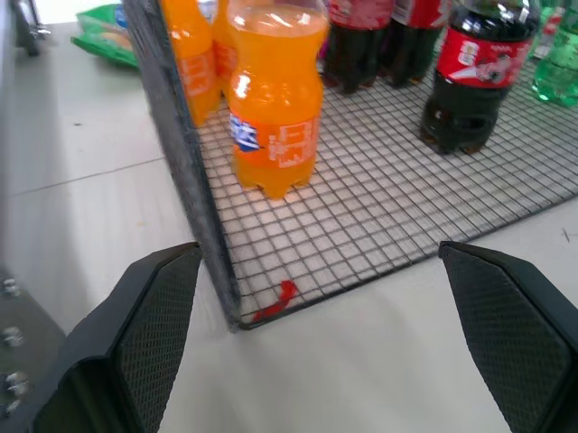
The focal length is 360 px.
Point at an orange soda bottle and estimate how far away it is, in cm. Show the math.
Location: (275, 100)
Edges: (227, 99), (321, 101)
Size in pixels = √((321 - 227)² + (101 - 99)²) = 94 px
Real size ≈ 5.9 cm
Distance from the camera = focal length · real size / size in pixels = 360 · 5.9 / 94 = 22.6 cm
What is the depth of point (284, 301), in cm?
21.1
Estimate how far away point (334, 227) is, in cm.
25.4
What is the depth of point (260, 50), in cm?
19.4
